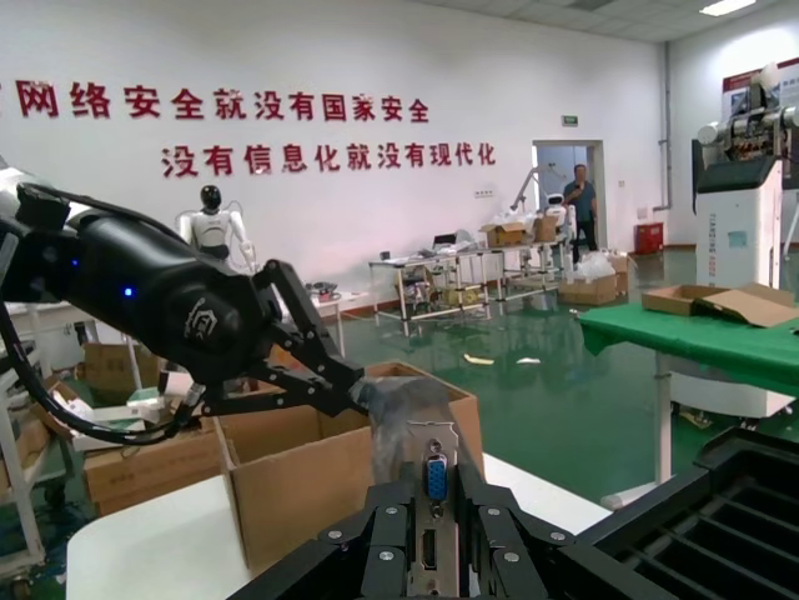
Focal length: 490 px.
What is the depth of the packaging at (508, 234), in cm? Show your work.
True size ≈ 40.4 cm
Edge pixels: (487, 236), (526, 233)
Size in the image = √((526 - 487)² + (236 - 233)²) = 39 px
Depth = focal length × true size / size in the image = 490 × 40.4 / 39 = 507.6 cm
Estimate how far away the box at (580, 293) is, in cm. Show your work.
True size ≈ 56.3 cm
Edge pixels: (559, 296), (616, 289)
Size in the image = √((616 - 559)² + (296 - 289)²) = 57 px
Depth = focal length × true size / size in the image = 490 × 56.3 / 57 = 484.0 cm
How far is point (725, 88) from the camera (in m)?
6.957
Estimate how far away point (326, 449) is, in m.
0.529
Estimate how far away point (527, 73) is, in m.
6.536
